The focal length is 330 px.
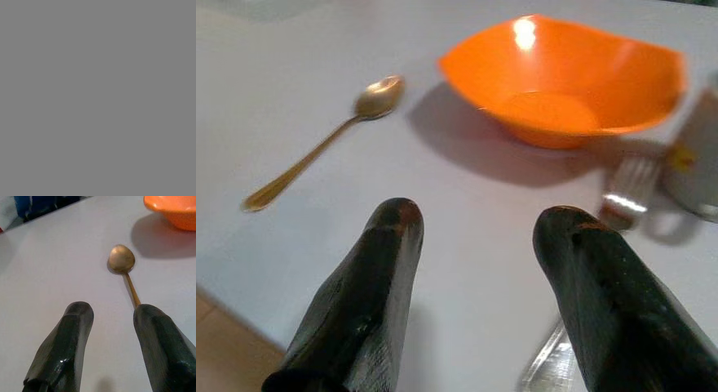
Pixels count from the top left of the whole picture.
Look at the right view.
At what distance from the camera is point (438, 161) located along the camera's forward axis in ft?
0.850

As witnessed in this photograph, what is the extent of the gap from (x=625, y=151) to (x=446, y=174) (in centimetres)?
14.4

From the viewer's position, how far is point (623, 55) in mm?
295

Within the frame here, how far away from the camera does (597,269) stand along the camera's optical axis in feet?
0.220

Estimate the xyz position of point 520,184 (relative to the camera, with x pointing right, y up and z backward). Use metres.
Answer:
(0.047, 0.007, -0.240)

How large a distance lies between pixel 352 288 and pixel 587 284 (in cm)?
4.8

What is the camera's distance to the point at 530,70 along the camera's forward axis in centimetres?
31.9

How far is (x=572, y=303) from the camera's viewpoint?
7.9 centimetres

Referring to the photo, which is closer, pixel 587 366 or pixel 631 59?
pixel 587 366

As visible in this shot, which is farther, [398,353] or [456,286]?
[456,286]

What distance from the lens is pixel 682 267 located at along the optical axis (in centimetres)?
19.2

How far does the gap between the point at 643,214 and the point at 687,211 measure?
32 millimetres

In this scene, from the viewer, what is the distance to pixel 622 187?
234 mm

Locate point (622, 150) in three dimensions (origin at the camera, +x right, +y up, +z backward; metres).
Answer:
(0.133, 0.034, -0.263)

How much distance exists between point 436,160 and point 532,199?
0.080m

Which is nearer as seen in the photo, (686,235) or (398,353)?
(398,353)

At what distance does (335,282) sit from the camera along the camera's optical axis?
0.065 meters
